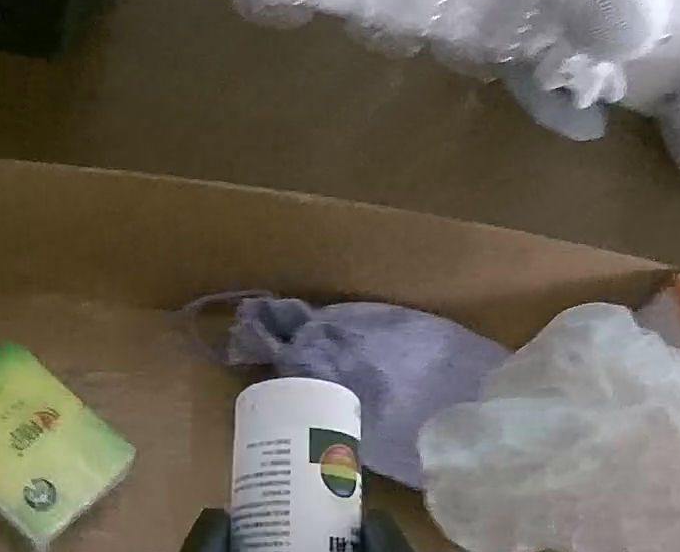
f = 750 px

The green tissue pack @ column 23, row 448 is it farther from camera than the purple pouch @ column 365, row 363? no
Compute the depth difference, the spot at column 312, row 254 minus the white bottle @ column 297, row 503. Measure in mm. 159
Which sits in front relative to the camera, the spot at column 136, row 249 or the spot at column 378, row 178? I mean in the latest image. spot at column 136, row 249
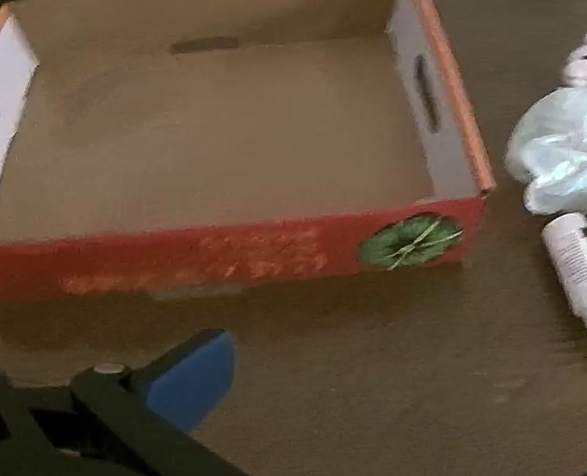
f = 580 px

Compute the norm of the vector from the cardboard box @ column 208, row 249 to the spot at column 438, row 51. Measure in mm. 186
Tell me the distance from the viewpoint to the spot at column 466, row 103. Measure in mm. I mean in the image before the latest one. 497
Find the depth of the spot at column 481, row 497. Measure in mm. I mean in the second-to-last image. 196
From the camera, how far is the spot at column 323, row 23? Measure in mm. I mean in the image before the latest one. 508
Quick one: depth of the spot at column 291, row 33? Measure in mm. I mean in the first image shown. 488
